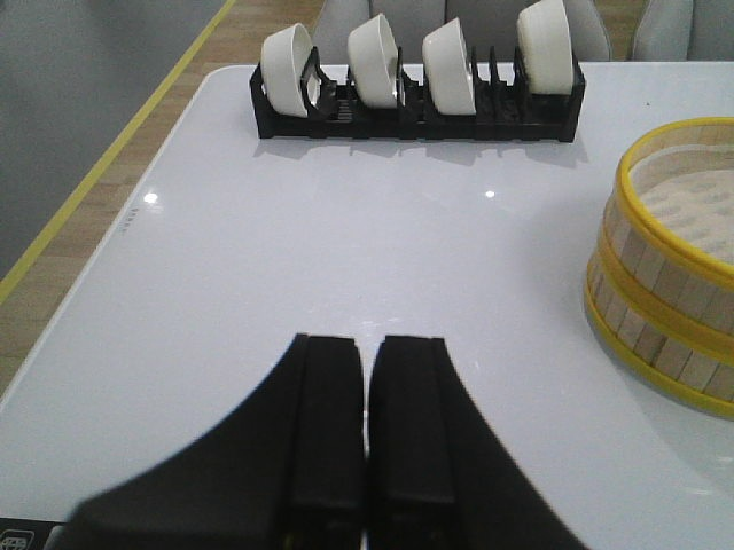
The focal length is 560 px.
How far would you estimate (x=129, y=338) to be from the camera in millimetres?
501

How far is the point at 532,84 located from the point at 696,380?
1.326ft

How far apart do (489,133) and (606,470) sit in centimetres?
43.5

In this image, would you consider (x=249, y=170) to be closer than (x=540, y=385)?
No

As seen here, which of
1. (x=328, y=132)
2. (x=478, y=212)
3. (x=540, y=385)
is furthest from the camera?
(x=328, y=132)

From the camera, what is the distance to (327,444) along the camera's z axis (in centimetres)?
8.1

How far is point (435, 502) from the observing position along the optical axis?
0.235ft

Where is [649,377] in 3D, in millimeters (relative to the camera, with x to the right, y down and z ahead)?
(217, 99, 438)

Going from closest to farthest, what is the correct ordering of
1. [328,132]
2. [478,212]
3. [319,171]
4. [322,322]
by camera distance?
[322,322] < [478,212] < [319,171] < [328,132]

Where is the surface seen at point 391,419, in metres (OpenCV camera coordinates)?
(0.004, 0.026, 0.087)

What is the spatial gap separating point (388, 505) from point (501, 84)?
0.768 metres

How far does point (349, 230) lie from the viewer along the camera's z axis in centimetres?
59.7

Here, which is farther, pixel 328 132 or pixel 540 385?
pixel 328 132

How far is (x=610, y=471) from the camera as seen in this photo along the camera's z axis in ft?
1.290

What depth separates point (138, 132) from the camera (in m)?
2.378

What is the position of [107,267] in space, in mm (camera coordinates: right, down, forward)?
(-264, 18, 572)

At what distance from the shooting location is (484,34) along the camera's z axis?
989 mm

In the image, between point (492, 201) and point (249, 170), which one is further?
point (249, 170)

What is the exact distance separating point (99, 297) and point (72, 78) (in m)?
1.848

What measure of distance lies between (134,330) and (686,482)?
45.2cm

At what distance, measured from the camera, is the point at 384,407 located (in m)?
0.090

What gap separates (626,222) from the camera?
1.360ft

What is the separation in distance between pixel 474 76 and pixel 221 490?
757mm
